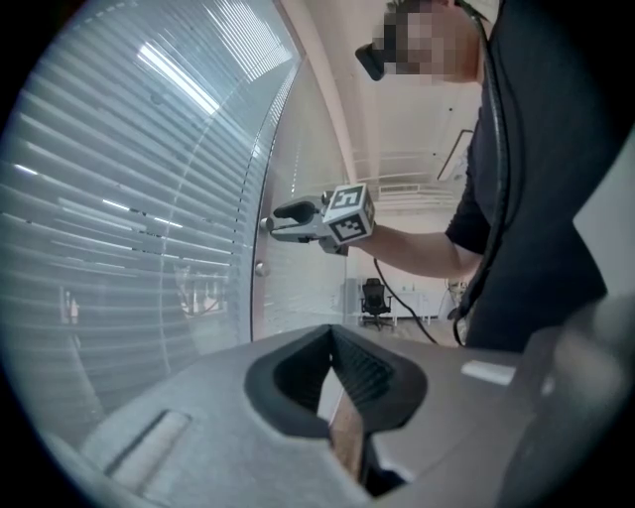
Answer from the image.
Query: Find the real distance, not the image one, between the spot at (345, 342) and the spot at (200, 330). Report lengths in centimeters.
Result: 25.0
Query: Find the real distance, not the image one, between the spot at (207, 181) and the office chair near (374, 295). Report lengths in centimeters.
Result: 314.0
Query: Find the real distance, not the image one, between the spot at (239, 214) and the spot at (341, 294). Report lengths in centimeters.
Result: 104.0
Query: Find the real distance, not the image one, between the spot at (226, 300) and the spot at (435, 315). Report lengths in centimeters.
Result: 387.5
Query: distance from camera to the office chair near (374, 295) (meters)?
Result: 2.901
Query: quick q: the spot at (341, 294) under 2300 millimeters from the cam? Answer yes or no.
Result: yes
